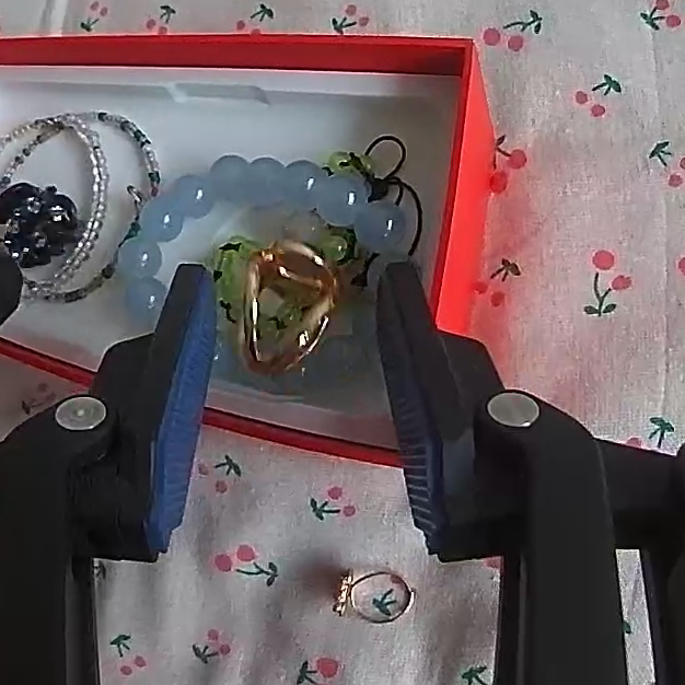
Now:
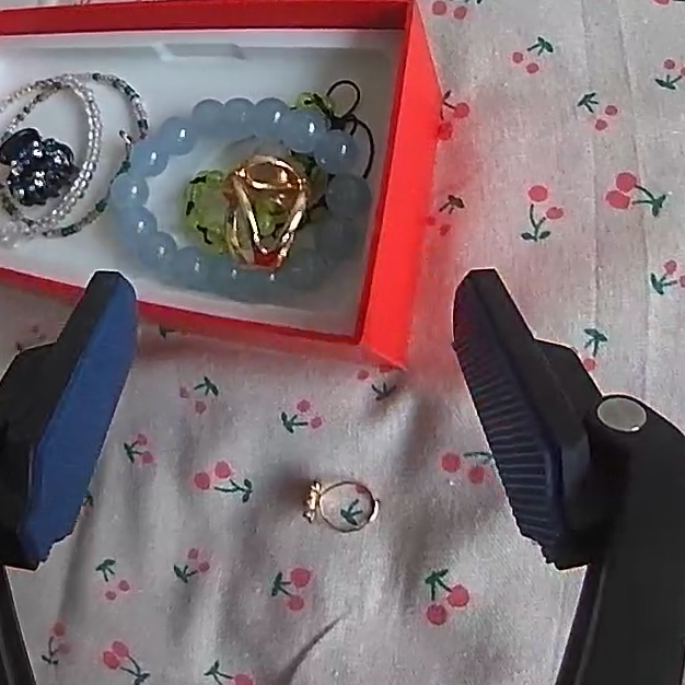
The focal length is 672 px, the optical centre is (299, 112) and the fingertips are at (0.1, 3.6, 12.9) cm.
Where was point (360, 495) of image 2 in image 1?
[395, 586]
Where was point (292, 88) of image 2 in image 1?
[325, 143]
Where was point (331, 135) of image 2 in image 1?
[373, 206]
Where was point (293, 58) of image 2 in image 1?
[325, 105]
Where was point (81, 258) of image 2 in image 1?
[84, 333]
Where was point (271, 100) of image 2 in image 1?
[304, 163]
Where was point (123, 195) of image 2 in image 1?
[132, 262]
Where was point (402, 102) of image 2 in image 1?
[458, 171]
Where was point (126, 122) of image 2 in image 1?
[136, 173]
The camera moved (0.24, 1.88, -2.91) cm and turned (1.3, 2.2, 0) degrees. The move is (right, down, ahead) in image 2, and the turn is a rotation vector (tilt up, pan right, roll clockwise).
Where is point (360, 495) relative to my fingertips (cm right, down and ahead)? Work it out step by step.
Same point in image 1: (395, 586)
Lens distortion: too large to triangulate
Depth by eye ≈ 17.2 cm
Right of the camera ≈ 1.8 cm
Down from the camera ≈ 11.2 cm
From the fingertips = (right, down, depth) - fingertips = (1.8, 11.2, 17.2) - (0.1, 3.6, 12.9) = (1.7, 7.6, 4.3) cm
Would the fingertips close on that exact spot? no
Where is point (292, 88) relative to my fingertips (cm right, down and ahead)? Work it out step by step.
Same point in image 1: (325, 143)
Lens distortion: small
Without the rotation = (325, 143) rotated by (-1.3, -2.2, 0) degrees = (299, 158)
Disparity in y = 158 - 88 = 70 px
Pixels from centre = 158 - 112 = 46 px
Depth = (focal length × move down - pixels from centre × move ahead) / disparity = (672 × 1.88 - 46 × (-2.91)) / 70 = (1263.36 - (-133.86)) / 70 = 1397.22 / 70 = 20.0 cm
Right of the camera = (x - centre x) × depth / focal length = (292 - 299) × 20.0 / 672 = -0.2 cm
Down from the camera = (y - centre y) × depth / focal length = (88 - 112) × 20.0 / 672 = -0.7 cm
From the fingertips = (right, down, depth) - fingertips = (-0.2, -0.7, 20.0) - (0.1, 3.6, 12.9) = (-0.3, -4.3, 7.1) cm
Would the fingertips close on that exact spot? no
